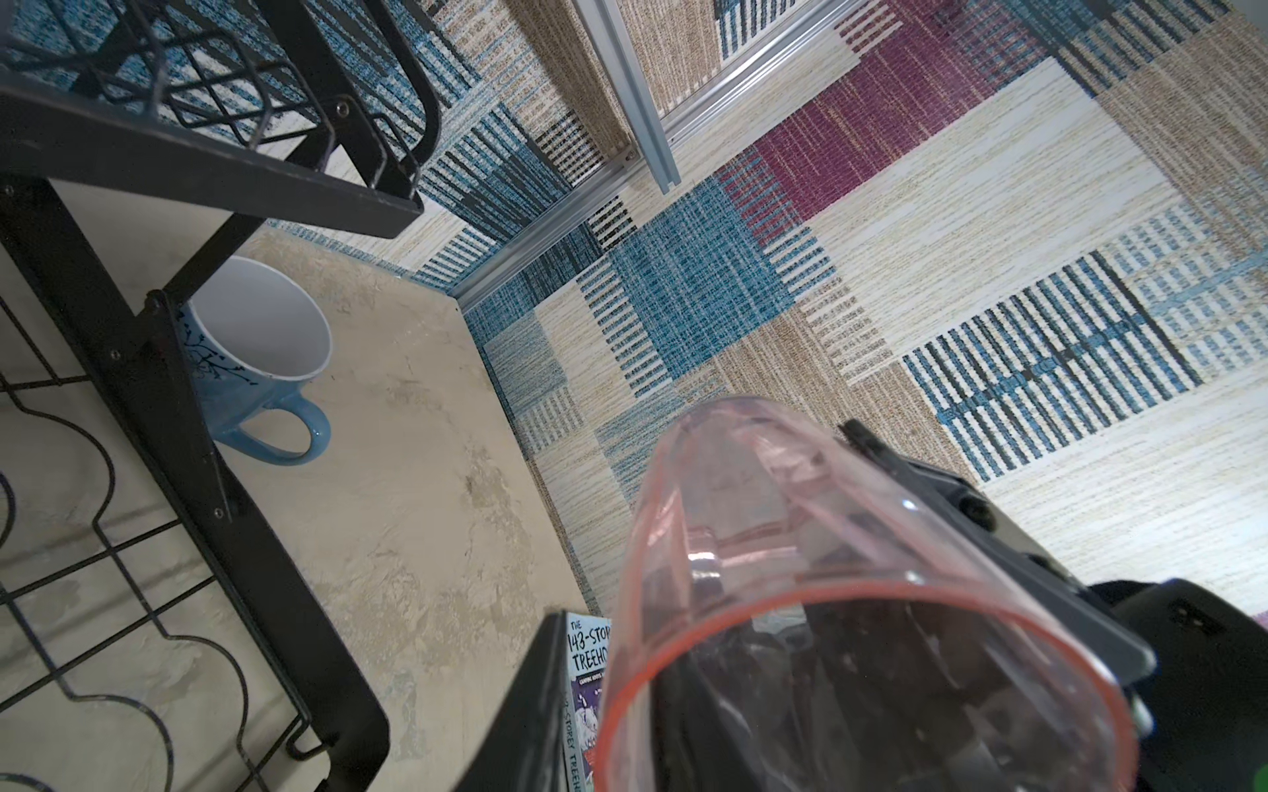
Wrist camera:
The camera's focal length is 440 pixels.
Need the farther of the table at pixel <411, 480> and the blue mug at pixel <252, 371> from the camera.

table

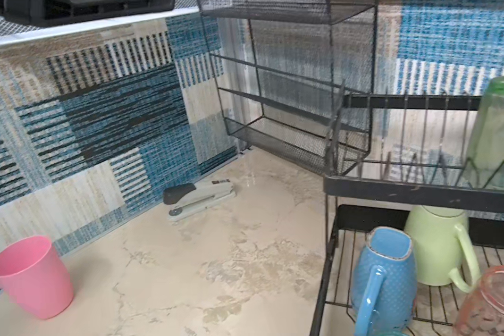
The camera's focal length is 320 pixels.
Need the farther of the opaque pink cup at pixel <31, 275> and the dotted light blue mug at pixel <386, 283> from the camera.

opaque pink cup

